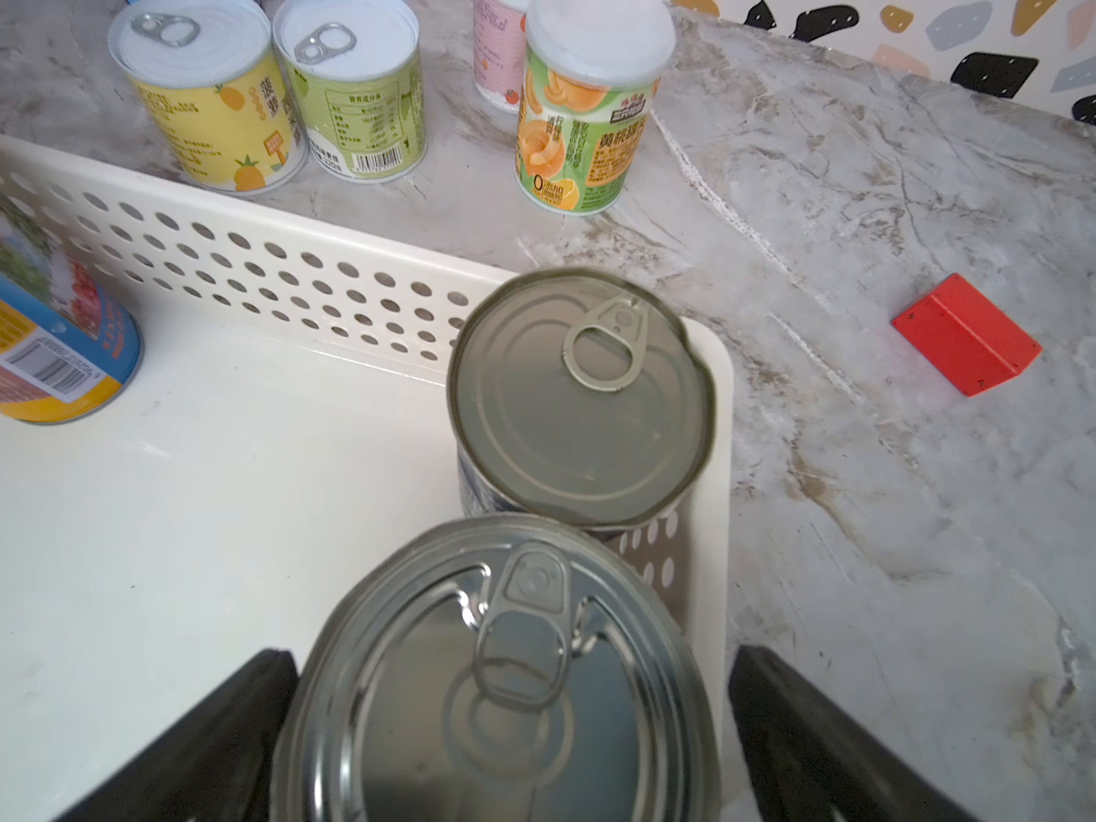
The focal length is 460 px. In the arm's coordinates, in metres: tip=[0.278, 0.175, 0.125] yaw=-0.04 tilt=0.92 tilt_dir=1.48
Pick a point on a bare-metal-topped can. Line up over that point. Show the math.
Bare-metal-topped can: at (578, 399)
Going straight down, the gripper lands at: (504, 659)
Offset right in the picture: about 0.016 m
Offset up in the picture: about 0.061 m
Picture right, in the arm's axes = (cos(yaw), sin(yaw)) = (cos(-0.04), sin(-0.04)) = (0.999, -0.040)
Picture up, in the arm's axes = (-sin(yaw), cos(yaw)) = (0.040, 0.999)
Move = offset right * picture right + offset up * picture up = 0.016 * (0.999, -0.040) + 0.061 * (0.040, 0.999) = (0.018, 0.060) m
Target = tip + move = (0.278, 0.175) + (0.018, 0.060) = (0.296, 0.235) m
Distance to move = sqrt(0.018^2 + 0.060^2) = 0.063 m
Lined up before moving (within 0.02 m)? 0.063 >= 0.02, so no
